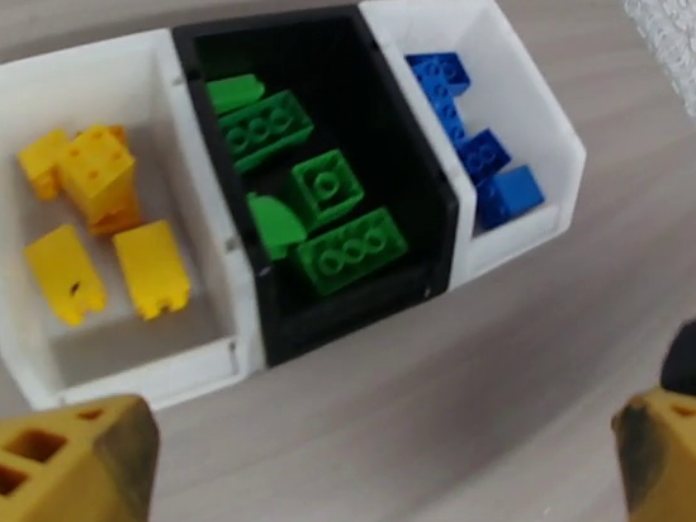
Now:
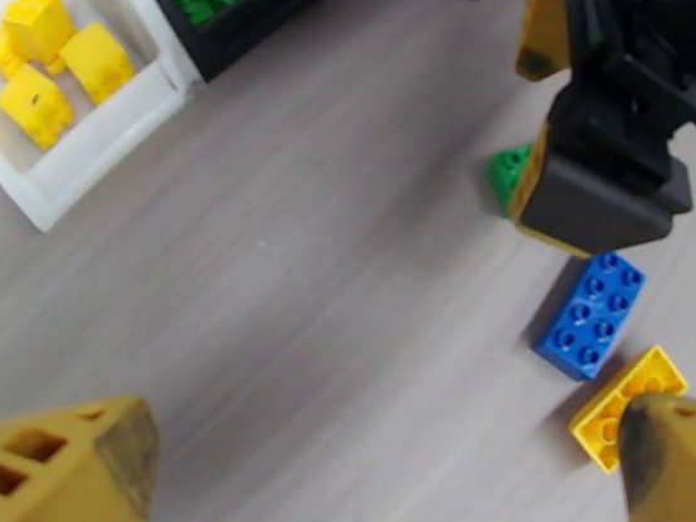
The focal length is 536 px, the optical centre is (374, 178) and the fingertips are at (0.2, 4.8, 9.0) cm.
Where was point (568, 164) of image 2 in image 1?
out of view
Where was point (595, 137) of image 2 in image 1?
out of view
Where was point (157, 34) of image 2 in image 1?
[242, 319]
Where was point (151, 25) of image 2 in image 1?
[238, 307]
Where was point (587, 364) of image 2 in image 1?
out of view
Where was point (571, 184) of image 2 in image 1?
out of view
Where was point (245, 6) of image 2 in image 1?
[333, 315]
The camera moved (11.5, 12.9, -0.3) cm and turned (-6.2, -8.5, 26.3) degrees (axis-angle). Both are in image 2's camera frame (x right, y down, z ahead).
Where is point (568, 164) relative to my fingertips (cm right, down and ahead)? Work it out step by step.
Same point in image 1: out of view, so can't triangulate
Depth ≈ 15.3 cm
Right of the camera ≈ 5.8 cm
Down from the camera ≈ -0.4 cm
Offset = (right, down, depth) - fingertips = (5.8, -0.4, 15.3) - (0.2, 4.8, 9.0) = (5.6, -5.2, 6.3) cm
Would closing now pinch that exact spot? no
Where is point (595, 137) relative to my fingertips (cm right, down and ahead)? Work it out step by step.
Same point in image 1: out of view, so can't triangulate
Depth ≈ 14.3 cm
Right of the camera ≈ 6.3 cm
Down from the camera ≈ -1.2 cm
Offset = (right, down, depth) - fingertips = (6.3, -1.2, 14.3) - (0.2, 4.8, 9.0) = (6.1, -6.0, 5.3) cm
Would closing now pinch that exact spot? no
